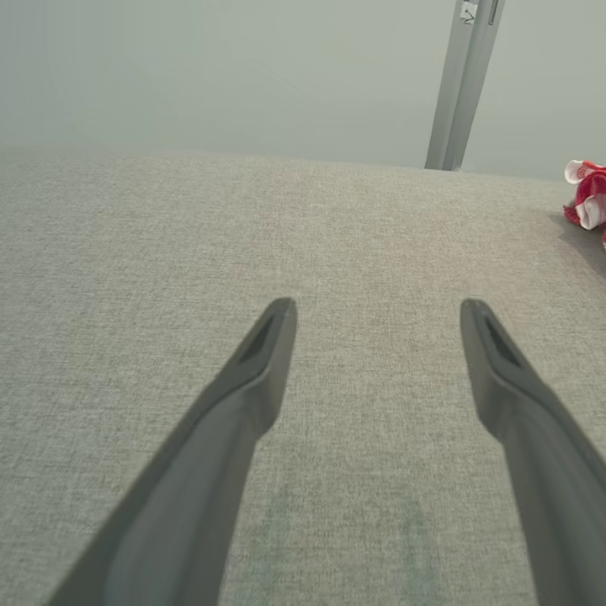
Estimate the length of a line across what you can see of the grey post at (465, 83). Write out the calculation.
True size ≈ 6.6 cm
Edges: (441, 79), (482, 87)
Size in the image = √((482 − 441)² + (87 − 79)²) = 42 px
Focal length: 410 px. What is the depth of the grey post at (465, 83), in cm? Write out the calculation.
Distance from the camera = focal length × true size / size in the image = 410 × 6.6 / 42 = 64.4 cm
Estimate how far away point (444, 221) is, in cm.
29.9
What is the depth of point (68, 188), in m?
0.282
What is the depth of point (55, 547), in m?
0.127
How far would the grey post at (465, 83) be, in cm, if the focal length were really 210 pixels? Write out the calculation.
Distance from the camera = focal length × true size / size in the image = 210 × 6.6 / 42 = 33.0 cm
